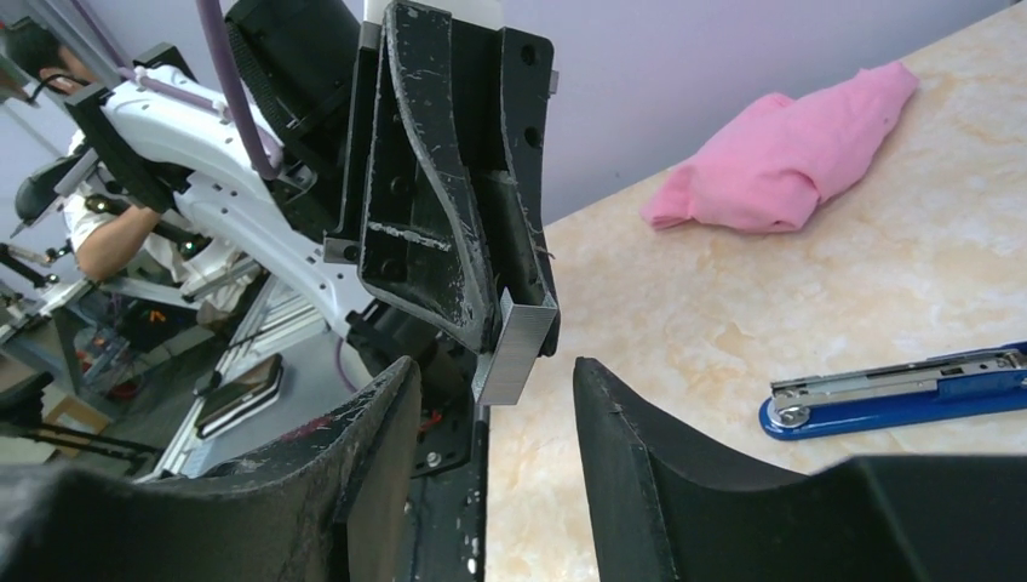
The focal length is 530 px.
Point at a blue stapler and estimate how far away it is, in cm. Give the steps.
Pixel: (971, 382)
Opposite edges: (890, 366), (899, 425)
Size in pixels = √((899 - 890)² + (425 - 366)²) = 60 px
True size ≈ 3.8 cm
Distance = focal length · true size / size in pixels = 530 · 3.8 / 60 = 33.6 cm
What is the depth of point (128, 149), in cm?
42.9
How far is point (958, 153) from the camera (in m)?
0.471
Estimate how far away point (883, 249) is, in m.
0.438
